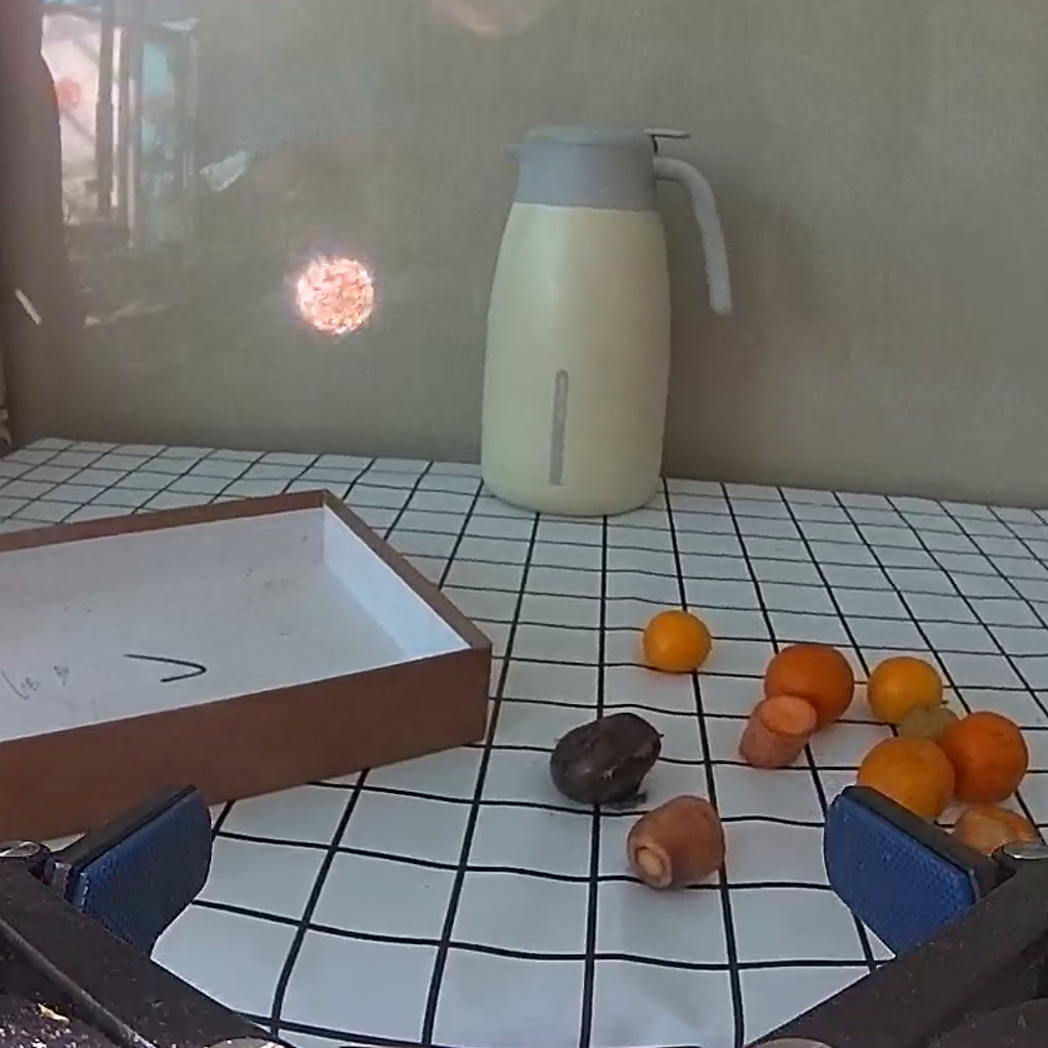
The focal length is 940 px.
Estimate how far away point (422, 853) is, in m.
0.328
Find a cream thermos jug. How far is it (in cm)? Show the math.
Position in the image: (573, 412)
Edges: (593, 514), (624, 128)
Apparent size = √((624 − 593)² + (514 − 128)²) = 387 px
True size ≈ 26.8 cm
Distance = focal length × true size ÷ apparent size = 940 × 26.8 ÷ 387 = 65.1 cm
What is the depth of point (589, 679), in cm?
45.4
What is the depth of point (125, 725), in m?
0.310
